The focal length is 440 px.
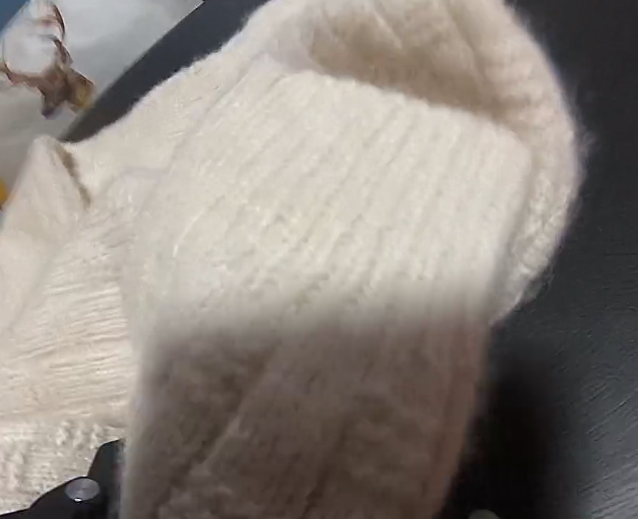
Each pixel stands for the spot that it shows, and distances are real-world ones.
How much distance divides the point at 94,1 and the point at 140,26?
97 mm

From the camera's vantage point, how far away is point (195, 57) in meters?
0.284

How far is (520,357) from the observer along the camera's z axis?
10.7 centimetres

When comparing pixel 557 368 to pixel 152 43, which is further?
pixel 152 43

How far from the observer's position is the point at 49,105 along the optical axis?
63.4 centimetres

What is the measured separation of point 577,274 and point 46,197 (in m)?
0.287

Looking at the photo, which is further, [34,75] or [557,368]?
[34,75]

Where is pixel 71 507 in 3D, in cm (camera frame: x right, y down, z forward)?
(-4.3, 4.6, 6.3)

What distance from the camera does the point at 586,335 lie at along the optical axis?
10.1 centimetres

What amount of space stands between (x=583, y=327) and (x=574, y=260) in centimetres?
1.9

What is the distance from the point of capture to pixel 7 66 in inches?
23.20

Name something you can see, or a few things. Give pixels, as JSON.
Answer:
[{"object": "sweater", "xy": [333, 188]}]

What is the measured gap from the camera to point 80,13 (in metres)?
0.592

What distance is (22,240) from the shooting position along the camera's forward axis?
9.56 inches

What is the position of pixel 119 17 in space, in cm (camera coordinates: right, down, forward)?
(-31.1, -42.1, 61.7)

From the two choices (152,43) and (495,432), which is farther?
(152,43)

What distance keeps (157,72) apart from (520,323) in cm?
30.7

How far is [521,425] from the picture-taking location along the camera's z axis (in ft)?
0.325
